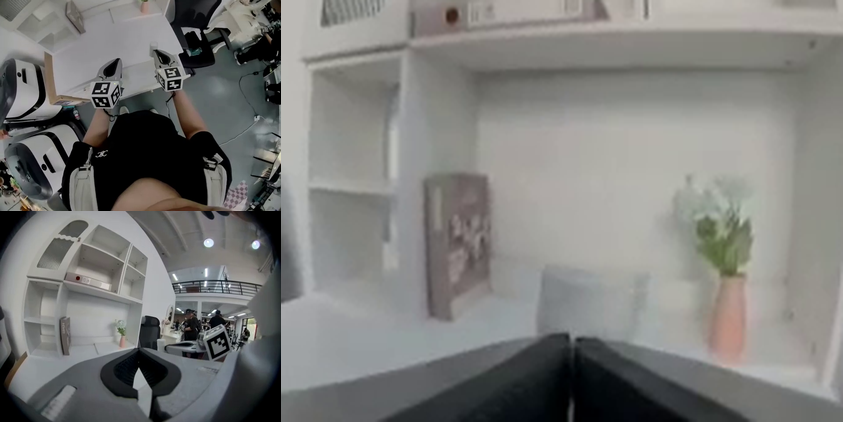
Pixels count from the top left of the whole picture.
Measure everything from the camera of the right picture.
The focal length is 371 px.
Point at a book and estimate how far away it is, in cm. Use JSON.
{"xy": [455, 247], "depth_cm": 69.7}
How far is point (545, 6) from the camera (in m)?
0.547
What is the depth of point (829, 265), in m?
0.502
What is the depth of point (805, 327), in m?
0.571
